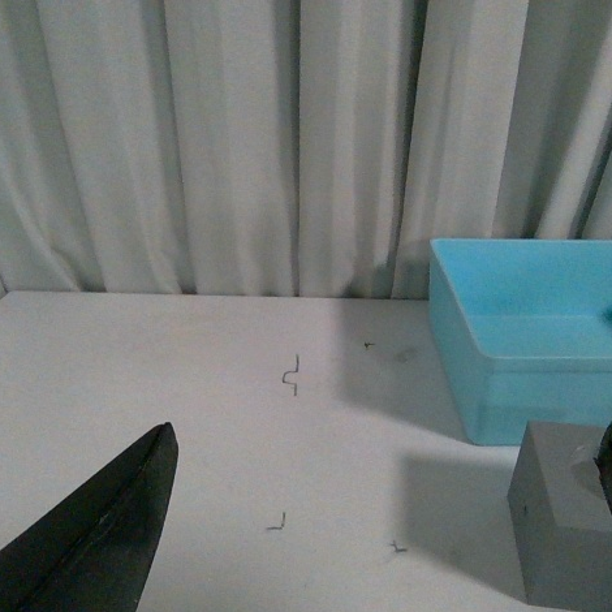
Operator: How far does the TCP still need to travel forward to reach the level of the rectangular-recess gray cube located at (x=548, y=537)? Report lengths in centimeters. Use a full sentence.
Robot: To be level with the rectangular-recess gray cube located at (x=548, y=537), the gripper must still advance 12.2 centimeters.
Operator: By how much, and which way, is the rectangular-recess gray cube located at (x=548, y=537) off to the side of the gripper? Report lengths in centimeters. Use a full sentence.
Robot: The lateral move that lines the hand up with the rectangular-recess gray cube located at (x=548, y=537) is 12.0 centimeters to the right.
